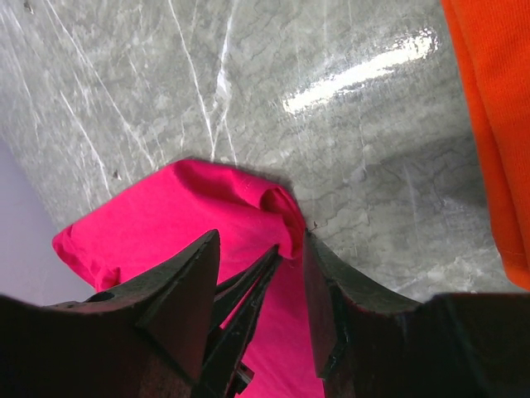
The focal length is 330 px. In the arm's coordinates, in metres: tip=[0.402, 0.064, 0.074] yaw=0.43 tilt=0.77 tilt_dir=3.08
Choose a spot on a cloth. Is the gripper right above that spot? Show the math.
Cloth: pixel (192, 198)
Spot straight below the gripper: (330, 188)
Gap right in the image ≈ -0.105 m
Gap up in the image ≈ -0.038 m
Image right, in the arm's axes = (cos(yaw), sin(yaw)) = (cos(0.43), sin(0.43)) = (0.909, 0.417)
Image up, in the arm's axes = (-sin(yaw), cos(yaw)) = (-0.417, 0.909)
Move = gap right * image right + gap up * image up = -0.105 * (0.909, 0.417) + (-0.038) * (-0.417, 0.909) = (-0.080, -0.078) m
Goal = tip + move = (0.402, 0.064) + (-0.080, -0.078) = (0.322, -0.014) m
Distance to move = sqrt((-0.080)^2 + (-0.078)^2) = 0.112 m
Lined up (within 0.02 m)? 0.112 >= 0.02, so no
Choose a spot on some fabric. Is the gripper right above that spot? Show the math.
Fabric: pixel (490, 31)
Spot straight below the gripper: (330, 188)
Gap right in the image ≈ 0.063 m
Gap up in the image ≈ 0.085 m
Image right, in the arm's axes = (cos(yaw), sin(yaw)) = (cos(0.43), sin(0.43)) = (0.909, 0.417)
Image up, in the arm's axes = (-sin(yaw), cos(yaw)) = (-0.417, 0.909)
Move = gap right * image right + gap up * image up = 0.063 * (0.909, 0.417) + 0.085 * (-0.417, 0.909) = (0.022, 0.104) m
Goal = tip + move = (0.402, 0.064) + (0.022, 0.104) = (0.424, 0.168) m
Distance to move = sqrt(0.022^2 + 0.104^2) = 0.106 m
Lined up (within 0.02 m)? 0.106 >= 0.02, so no
